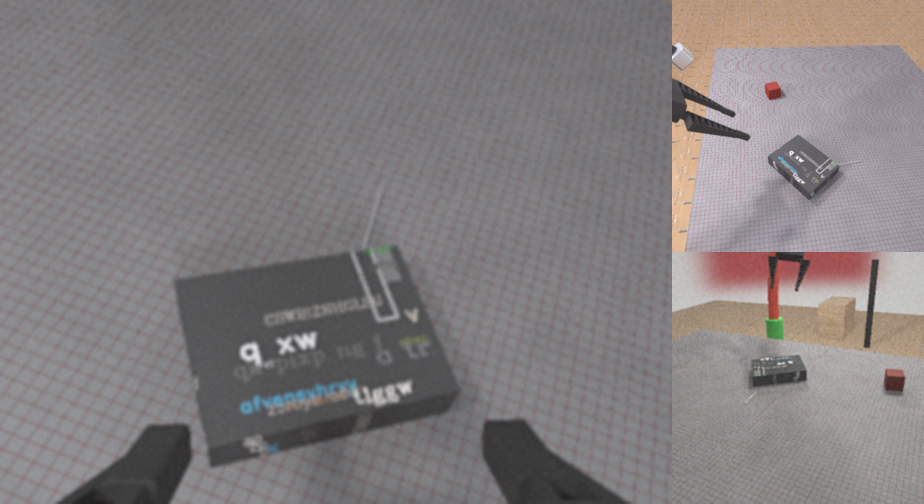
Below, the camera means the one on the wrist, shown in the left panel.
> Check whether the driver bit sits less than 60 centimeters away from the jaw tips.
Yes
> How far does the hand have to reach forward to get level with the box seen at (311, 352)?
About 23 centimeters
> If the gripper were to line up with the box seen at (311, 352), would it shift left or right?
Left
